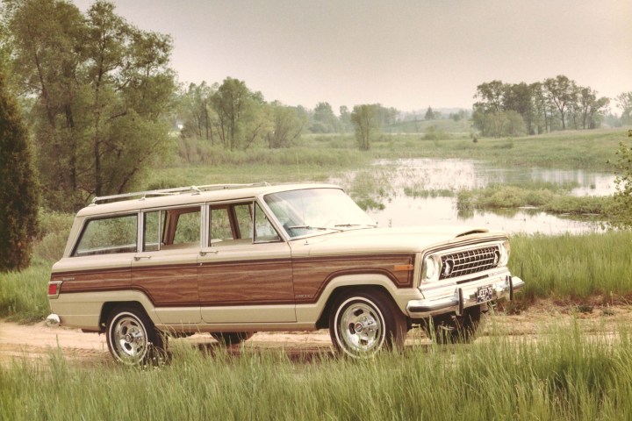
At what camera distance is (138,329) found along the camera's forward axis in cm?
980

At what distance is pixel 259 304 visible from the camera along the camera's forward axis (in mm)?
8664

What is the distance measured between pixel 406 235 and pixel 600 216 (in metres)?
29.1

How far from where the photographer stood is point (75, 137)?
138 feet

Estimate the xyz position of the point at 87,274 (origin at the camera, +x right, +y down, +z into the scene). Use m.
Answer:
(-2.89, 0.82, 10.17)

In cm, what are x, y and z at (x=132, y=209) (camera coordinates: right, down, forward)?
(-228, -2, 995)

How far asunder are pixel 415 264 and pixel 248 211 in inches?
98.4

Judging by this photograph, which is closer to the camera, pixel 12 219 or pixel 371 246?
pixel 371 246

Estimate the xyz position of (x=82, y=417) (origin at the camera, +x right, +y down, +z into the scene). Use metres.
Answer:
(-1.68, 1.49, 5.79)

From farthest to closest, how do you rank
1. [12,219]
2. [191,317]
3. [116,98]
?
[116,98]
[12,219]
[191,317]

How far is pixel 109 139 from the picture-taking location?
43.1 m

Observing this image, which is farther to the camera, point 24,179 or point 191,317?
point 24,179

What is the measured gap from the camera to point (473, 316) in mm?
9328

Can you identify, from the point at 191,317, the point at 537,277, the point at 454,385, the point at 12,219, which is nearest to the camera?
the point at 454,385

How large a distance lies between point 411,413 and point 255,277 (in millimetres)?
3484

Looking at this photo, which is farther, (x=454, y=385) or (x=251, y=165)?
(x=251, y=165)

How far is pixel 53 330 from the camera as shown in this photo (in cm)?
1404

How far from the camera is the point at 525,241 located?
15.9 m

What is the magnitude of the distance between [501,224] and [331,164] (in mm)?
40757

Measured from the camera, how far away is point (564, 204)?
1549 inches

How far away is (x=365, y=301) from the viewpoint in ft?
25.9

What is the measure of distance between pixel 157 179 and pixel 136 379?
147 ft

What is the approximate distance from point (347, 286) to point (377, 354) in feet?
3.24
